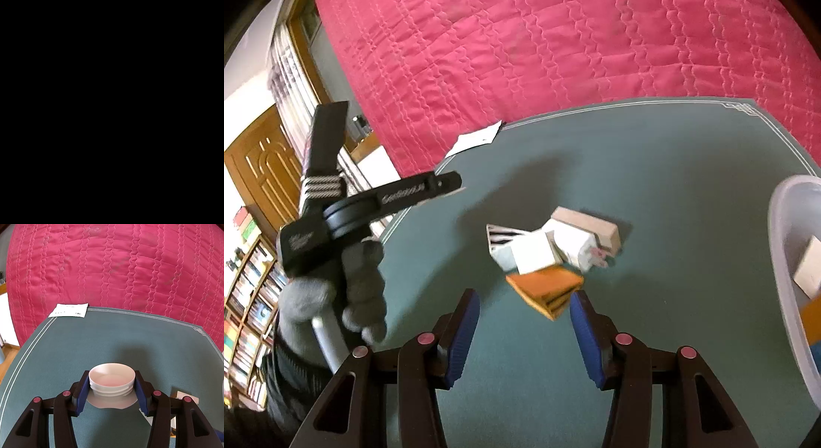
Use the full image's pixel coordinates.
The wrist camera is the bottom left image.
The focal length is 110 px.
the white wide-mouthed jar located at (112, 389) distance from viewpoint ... 0.083 meters.
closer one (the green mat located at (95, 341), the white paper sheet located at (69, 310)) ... The green mat.
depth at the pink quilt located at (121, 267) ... 0.362 meters.
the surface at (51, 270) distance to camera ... 0.356 meters.
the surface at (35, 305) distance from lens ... 0.435 meters.
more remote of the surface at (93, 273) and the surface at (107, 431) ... The surface at (93, 273).
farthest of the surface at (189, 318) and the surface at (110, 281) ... The surface at (189, 318).
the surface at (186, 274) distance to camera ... 0.332 meters.
